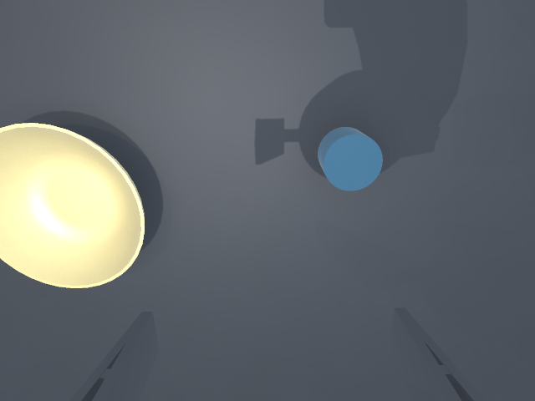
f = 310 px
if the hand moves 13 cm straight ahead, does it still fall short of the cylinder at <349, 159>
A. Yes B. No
A
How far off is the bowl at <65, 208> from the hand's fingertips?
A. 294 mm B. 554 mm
A
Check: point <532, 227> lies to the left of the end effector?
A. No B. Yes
A
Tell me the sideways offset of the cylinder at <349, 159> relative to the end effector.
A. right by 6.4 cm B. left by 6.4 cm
A
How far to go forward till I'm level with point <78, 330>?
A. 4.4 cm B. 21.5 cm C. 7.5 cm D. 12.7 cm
B
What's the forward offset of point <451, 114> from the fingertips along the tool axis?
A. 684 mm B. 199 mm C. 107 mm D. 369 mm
B
